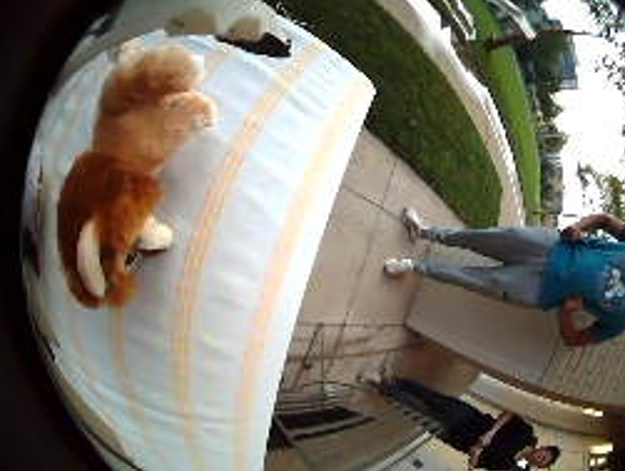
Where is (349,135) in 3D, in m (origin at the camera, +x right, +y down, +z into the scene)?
(0.034, -0.101, 0.174)

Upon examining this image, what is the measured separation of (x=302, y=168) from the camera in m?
0.160

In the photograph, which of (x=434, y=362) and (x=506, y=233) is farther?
(x=434, y=362)

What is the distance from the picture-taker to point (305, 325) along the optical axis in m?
1.020

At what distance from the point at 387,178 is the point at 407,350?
1.591 metres

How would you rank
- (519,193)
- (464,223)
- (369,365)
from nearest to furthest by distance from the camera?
(369,365), (464,223), (519,193)

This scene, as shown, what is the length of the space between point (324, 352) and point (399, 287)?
0.726 meters

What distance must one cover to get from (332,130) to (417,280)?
158.3cm

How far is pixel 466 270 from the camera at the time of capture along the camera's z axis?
32.53 inches

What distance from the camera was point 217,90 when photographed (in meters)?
0.121

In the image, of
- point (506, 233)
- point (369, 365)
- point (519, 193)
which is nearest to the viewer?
point (506, 233)

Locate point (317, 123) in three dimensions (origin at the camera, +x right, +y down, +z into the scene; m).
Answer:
(0.000, -0.103, 0.159)

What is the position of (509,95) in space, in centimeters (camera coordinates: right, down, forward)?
(364.1, -282.3, 171.1)

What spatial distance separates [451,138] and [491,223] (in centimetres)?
183.9

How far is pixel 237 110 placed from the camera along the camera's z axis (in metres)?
0.131

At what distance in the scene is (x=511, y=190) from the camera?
2.460 metres

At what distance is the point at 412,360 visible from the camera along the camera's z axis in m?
1.554

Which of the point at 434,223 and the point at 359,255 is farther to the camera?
the point at 434,223

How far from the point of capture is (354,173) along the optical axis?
104.9cm

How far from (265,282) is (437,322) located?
152.3 centimetres

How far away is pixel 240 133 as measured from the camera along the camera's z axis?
13.5 cm

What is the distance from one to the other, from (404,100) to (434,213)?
991 mm

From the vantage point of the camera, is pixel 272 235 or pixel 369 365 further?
pixel 369 365
